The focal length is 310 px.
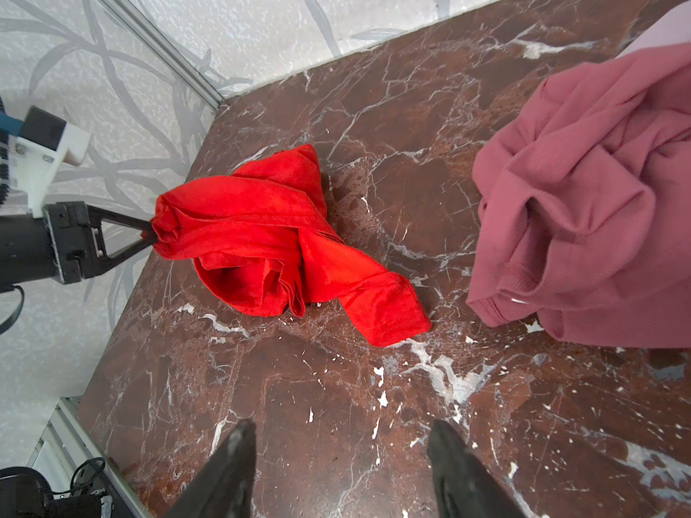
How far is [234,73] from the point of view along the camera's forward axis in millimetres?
715

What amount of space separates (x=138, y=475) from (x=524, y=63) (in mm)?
694

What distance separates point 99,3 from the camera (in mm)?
605

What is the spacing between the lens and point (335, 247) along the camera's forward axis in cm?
31.9

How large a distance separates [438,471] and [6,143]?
1.279 feet

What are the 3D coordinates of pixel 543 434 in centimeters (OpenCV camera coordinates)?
(14.2, 11.8, 22.4)

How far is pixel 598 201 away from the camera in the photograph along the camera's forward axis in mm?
189

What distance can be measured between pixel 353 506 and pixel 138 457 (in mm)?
348

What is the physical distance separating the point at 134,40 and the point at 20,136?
1.850ft

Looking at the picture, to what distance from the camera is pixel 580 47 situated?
12.71 inches

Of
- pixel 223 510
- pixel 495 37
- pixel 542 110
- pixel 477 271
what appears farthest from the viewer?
pixel 495 37

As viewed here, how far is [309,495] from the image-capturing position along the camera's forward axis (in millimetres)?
291

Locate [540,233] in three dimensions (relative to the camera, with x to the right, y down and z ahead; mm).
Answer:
(131, -16, 210)

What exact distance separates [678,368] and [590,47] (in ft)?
0.960

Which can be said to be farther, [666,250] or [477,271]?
[477,271]

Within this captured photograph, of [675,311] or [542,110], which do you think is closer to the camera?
[675,311]

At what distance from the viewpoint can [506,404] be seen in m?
0.241

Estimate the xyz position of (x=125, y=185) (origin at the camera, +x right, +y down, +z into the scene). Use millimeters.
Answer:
(-495, -155, 673)

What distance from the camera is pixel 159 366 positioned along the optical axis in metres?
0.485

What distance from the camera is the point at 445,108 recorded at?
383 millimetres

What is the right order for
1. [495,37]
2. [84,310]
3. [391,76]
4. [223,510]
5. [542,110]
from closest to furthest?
1. [223,510]
2. [542,110]
3. [495,37]
4. [391,76]
5. [84,310]

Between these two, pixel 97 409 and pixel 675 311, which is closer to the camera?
pixel 675 311

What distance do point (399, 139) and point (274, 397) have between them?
338 millimetres
